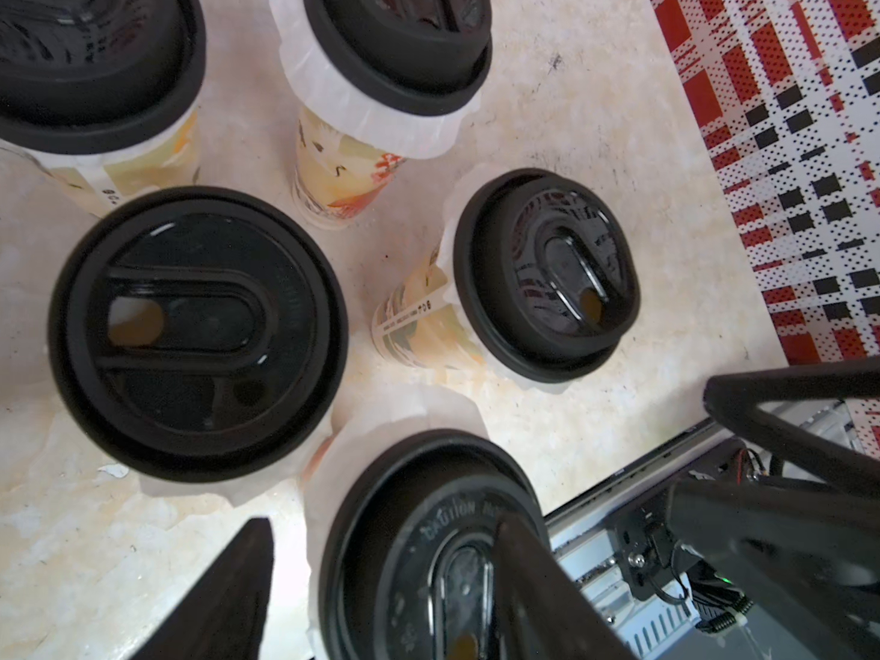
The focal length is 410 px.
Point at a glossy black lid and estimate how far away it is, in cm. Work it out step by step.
Pixel: (545, 274)
Edges: (504, 175), (586, 372)
Size in pixels = √((586 - 504)² + (372 - 175)²) = 213 px
Real size ≈ 8.6 cm
Distance from the camera = focal length × real size / size in pixels = 410 × 8.6 / 213 = 16.6 cm
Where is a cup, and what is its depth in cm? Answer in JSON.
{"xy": [60, 50], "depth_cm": 12.1}
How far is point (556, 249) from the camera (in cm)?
17.1
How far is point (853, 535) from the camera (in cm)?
8.9
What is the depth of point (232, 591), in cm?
7.4
